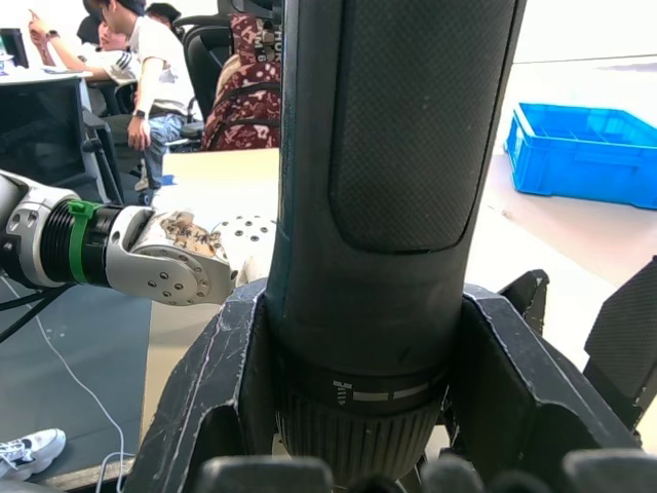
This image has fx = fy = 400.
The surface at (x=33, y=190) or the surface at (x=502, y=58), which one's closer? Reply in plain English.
The surface at (x=502, y=58) is closer to the camera.
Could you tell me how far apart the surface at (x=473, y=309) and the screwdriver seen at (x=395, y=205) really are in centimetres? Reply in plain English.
It's about 2.9 centimeters.
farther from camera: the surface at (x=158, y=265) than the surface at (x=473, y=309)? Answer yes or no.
Yes
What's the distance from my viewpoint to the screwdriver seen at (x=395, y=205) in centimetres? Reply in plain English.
About 5.9 centimeters.
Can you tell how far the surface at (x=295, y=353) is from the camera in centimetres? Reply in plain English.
Depth: 7.3 centimeters.
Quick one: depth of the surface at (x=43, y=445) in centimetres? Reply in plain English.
The depth is 84.9 centimeters.
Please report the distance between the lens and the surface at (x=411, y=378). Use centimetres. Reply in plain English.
Close to 7.1 centimeters.
